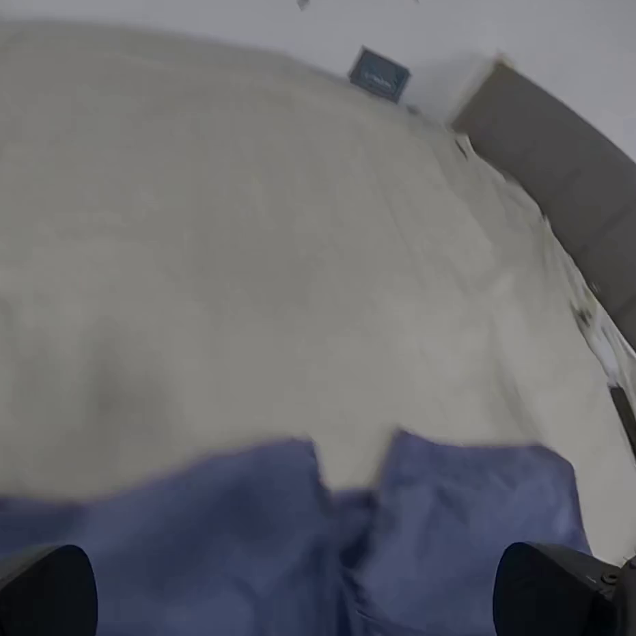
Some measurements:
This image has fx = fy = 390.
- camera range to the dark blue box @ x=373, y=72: 93.0 cm
